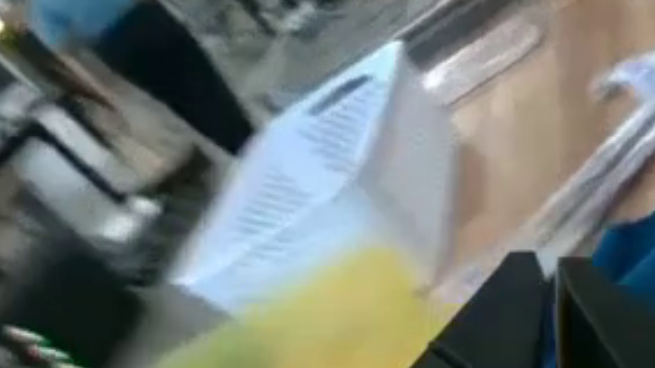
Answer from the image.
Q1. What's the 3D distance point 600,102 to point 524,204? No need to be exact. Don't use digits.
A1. nine centimetres

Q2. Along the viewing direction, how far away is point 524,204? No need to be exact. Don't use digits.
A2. forty-four centimetres

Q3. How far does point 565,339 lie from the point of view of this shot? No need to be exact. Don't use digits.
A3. nine centimetres

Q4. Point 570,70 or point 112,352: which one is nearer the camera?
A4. point 570,70

